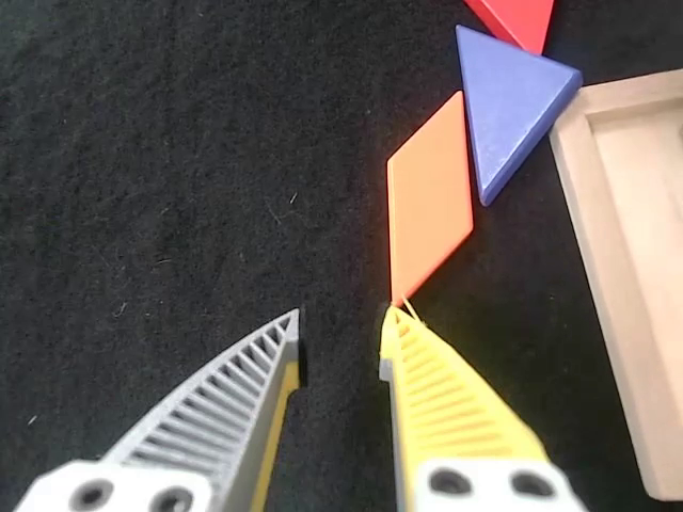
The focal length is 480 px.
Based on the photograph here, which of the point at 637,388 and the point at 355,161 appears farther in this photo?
the point at 355,161

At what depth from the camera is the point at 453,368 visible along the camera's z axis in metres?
0.106

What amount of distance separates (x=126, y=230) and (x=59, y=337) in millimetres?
41

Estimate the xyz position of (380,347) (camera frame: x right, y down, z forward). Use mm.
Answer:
(12, 27, 146)

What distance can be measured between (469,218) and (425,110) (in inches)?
1.67

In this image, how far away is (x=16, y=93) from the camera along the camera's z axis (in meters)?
0.190

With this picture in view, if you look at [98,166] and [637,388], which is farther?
[98,166]

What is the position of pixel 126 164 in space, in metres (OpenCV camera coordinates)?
(-0.077, -0.033, 0.175)

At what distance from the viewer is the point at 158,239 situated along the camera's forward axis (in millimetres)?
165

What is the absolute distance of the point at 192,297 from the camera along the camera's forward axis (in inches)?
6.19

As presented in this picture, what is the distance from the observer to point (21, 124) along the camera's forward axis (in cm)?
18.6

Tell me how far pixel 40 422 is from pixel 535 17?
0.210 meters

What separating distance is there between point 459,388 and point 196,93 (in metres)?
0.141

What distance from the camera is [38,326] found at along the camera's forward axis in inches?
6.40

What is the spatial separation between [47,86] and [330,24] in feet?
0.371

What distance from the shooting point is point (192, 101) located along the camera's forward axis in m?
0.178

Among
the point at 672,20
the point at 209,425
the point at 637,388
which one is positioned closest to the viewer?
the point at 209,425

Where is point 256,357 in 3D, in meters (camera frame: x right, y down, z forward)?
(-0.019, 0.023, 0.109)

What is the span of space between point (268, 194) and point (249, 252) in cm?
2.1

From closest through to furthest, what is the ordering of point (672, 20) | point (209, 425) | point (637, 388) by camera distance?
point (209, 425)
point (637, 388)
point (672, 20)

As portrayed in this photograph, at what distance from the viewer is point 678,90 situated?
15.2 cm

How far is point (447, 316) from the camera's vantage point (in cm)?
14.5
